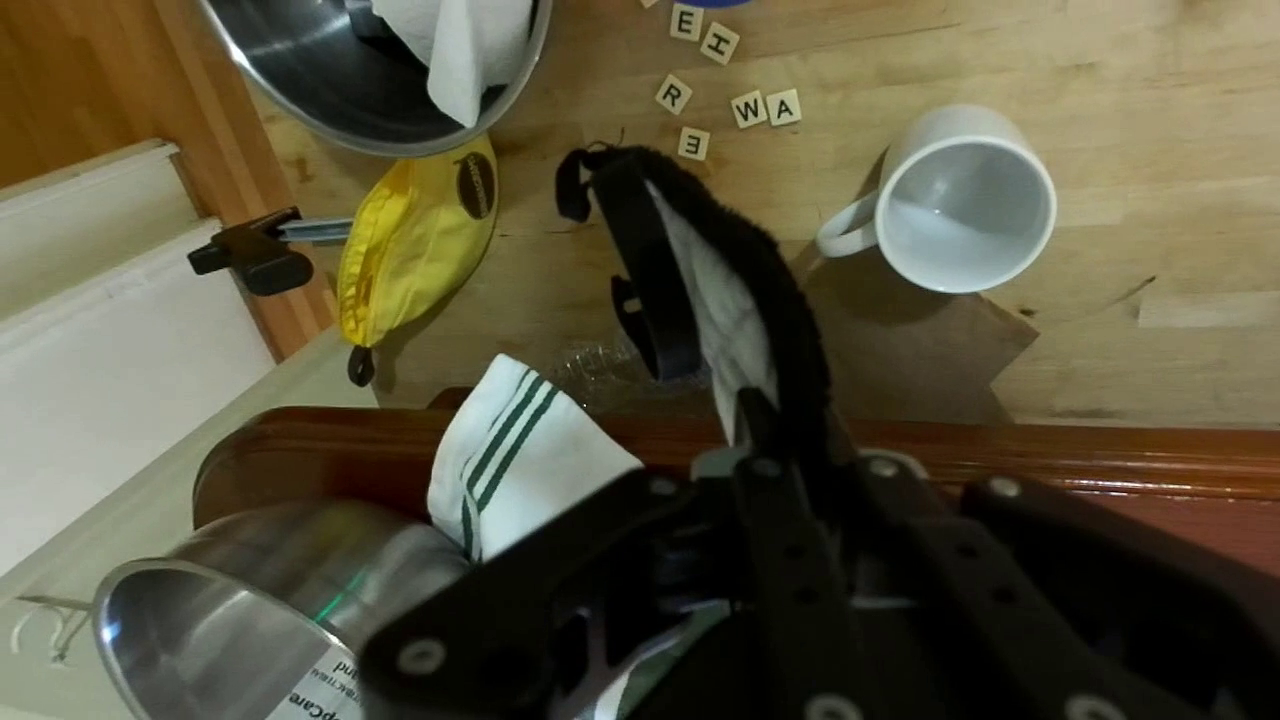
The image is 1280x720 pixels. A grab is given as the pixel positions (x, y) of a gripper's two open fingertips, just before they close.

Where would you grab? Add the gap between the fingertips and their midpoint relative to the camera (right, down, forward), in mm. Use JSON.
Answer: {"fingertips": [[872, 199], [1040, 151]], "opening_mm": 90, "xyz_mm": [176, -107, 419]}

